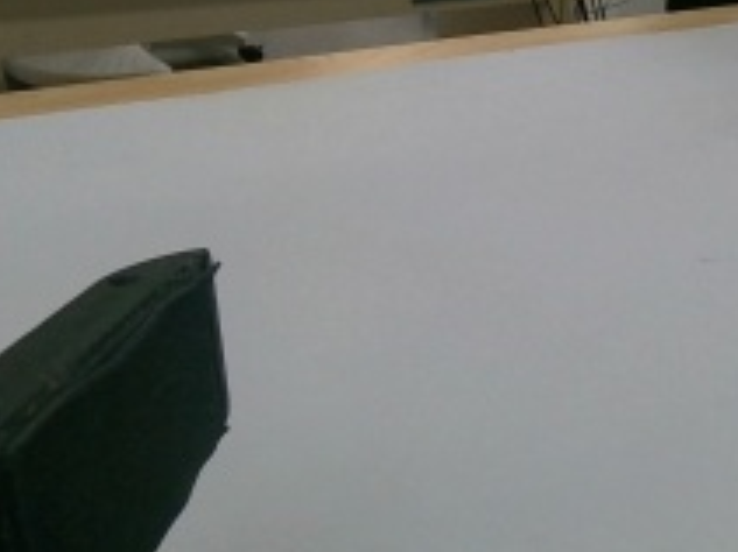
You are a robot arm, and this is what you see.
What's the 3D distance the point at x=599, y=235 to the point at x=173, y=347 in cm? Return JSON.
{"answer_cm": 23.7}
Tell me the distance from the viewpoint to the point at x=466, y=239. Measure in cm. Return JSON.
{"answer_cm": 29.4}
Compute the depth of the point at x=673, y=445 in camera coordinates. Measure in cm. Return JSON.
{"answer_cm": 20.3}
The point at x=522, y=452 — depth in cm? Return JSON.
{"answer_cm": 20.4}
